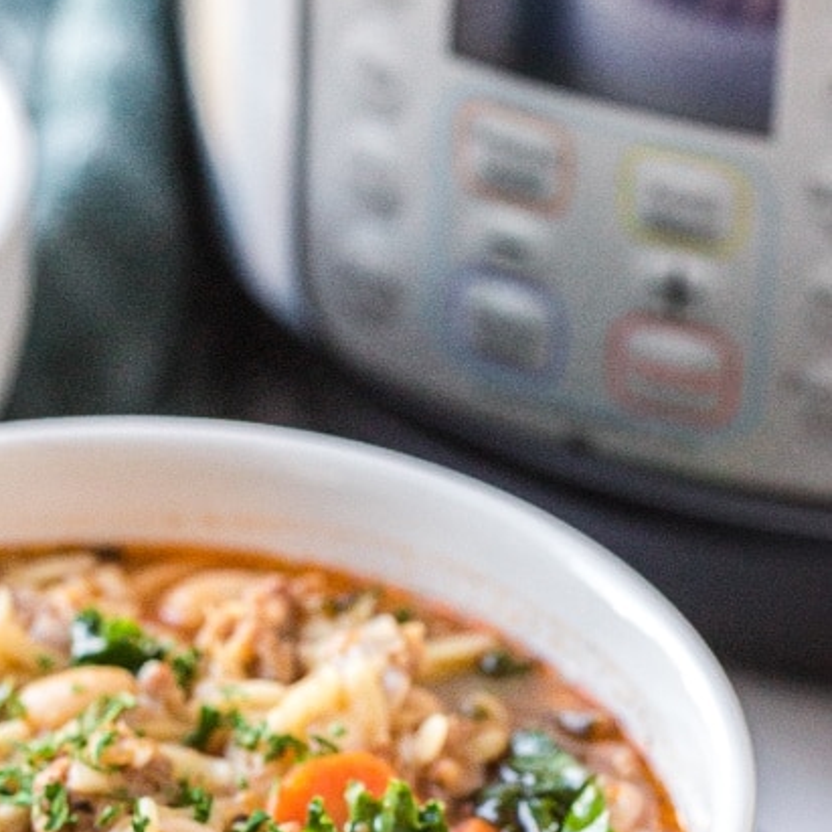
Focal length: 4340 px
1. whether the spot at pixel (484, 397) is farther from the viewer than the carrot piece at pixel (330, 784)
Yep
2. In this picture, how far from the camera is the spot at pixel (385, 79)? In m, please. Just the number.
0.627
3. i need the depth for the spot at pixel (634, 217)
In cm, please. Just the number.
61.3
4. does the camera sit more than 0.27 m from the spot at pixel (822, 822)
Yep
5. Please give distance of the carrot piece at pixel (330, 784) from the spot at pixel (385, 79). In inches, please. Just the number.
4.8
